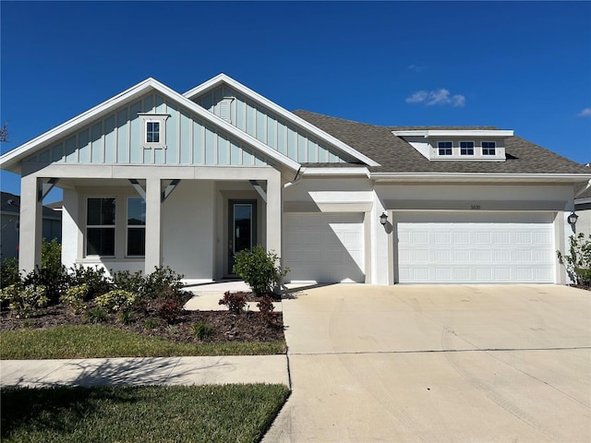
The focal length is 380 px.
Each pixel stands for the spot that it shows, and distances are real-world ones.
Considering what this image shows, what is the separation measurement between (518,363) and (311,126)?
916 centimetres

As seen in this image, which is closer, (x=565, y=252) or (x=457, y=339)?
(x=457, y=339)

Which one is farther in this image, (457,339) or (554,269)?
(554,269)

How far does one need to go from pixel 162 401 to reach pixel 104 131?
7.65m

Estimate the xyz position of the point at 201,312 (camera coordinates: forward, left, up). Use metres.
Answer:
(7.73, 1.93, -1.87)

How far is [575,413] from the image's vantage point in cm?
386

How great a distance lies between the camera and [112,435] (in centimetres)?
326

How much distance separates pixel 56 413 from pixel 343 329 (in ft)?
15.2

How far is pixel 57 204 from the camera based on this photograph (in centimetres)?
2869

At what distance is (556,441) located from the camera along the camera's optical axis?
334 cm

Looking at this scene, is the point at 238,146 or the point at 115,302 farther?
the point at 238,146

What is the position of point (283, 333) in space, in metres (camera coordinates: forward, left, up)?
(6.61, 0.22, -1.98)

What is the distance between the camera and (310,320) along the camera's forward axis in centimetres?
751

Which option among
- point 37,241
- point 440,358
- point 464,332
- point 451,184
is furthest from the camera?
point 451,184

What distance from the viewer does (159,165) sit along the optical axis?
9.53m

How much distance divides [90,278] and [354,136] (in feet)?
34.9

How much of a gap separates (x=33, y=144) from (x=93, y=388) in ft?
23.8

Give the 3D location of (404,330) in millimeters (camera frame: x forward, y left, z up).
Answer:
(6891, -2009, -2009)

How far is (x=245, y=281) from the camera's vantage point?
9312mm

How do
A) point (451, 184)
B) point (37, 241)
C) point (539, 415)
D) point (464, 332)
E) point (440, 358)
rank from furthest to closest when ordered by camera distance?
point (451, 184) > point (37, 241) > point (464, 332) > point (440, 358) > point (539, 415)

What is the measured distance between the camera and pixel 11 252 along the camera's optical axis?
19578mm

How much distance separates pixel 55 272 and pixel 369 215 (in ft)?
28.6

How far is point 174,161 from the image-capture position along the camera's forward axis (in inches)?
377
